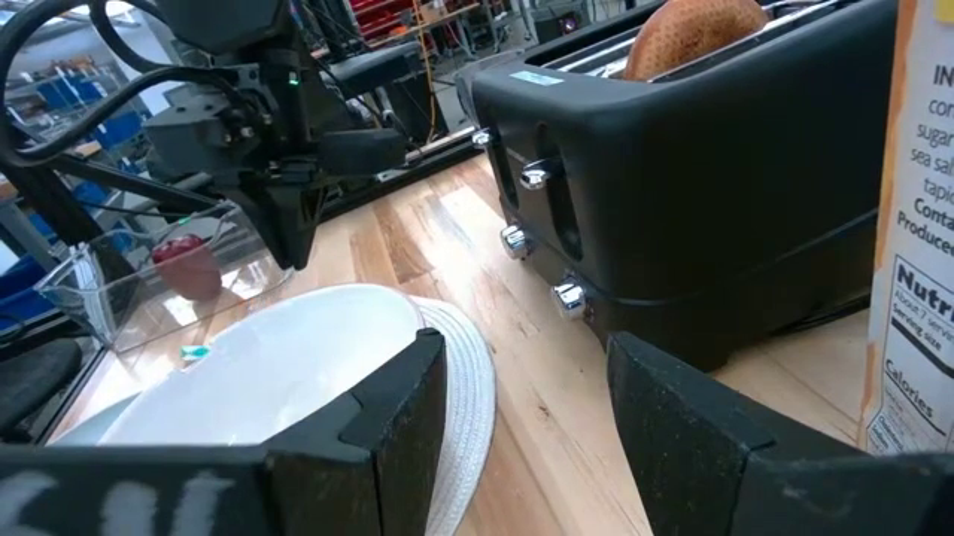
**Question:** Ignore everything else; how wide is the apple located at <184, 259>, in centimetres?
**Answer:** 6.7

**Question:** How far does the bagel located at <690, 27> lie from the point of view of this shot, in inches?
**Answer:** 11.1

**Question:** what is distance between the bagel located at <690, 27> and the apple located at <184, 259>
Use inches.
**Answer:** 22.8

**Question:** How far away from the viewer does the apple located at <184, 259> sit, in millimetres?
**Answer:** 580

